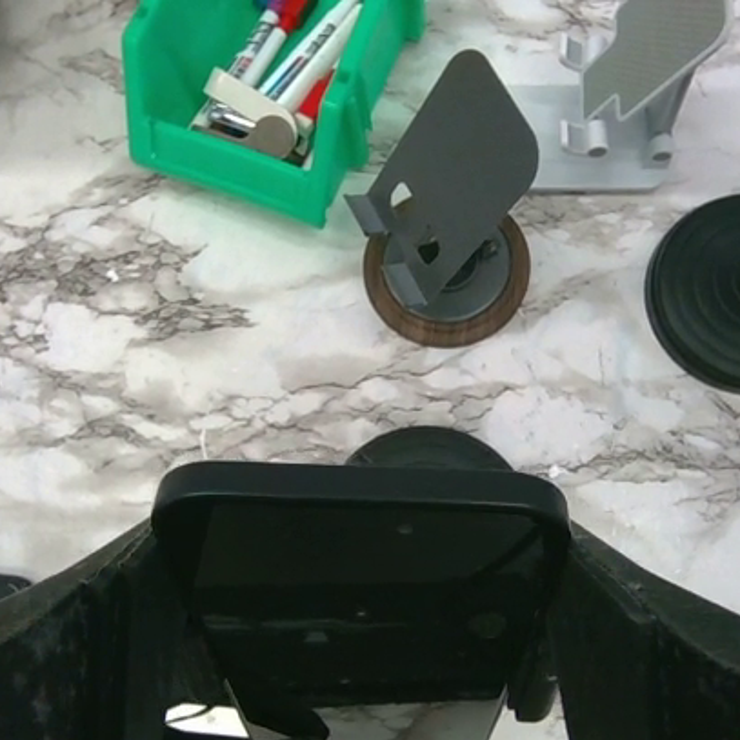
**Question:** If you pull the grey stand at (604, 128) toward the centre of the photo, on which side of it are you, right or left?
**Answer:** left

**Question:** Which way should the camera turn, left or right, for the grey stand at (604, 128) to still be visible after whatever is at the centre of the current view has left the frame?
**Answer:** right

